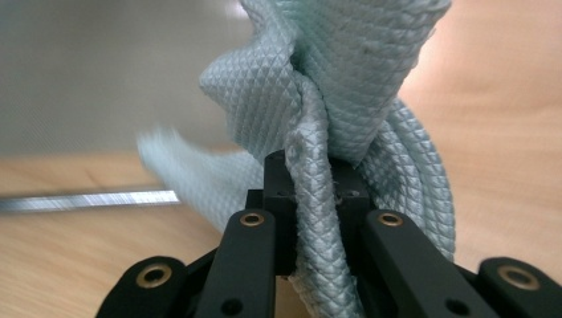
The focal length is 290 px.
How much more remote from the camera is the surface at (20, 204) than the surface at (33, 302)?
a: 2 cm
b: 1 cm
Answer: a
How far apart are the surface at (33, 302) and the pale blue-green cloth at (345, 80) in real space, point to point?
a: 28 cm
b: 54 cm
c: 14 cm
Answer: c
How far into the scene is the pale blue-green cloth at (345, 80), counting from the camera?
a: 4 cm
b: 8 cm
Answer: b
Check whether the distance from the camera to the surface at (35, 23) is below 9.3 cm.
a: Yes
b: No
Answer: b
Which one is less deep in the scene, the surface at (438, 255) or the surface at (163, 154)?
a: the surface at (163, 154)
b: the surface at (438, 255)
Answer: b
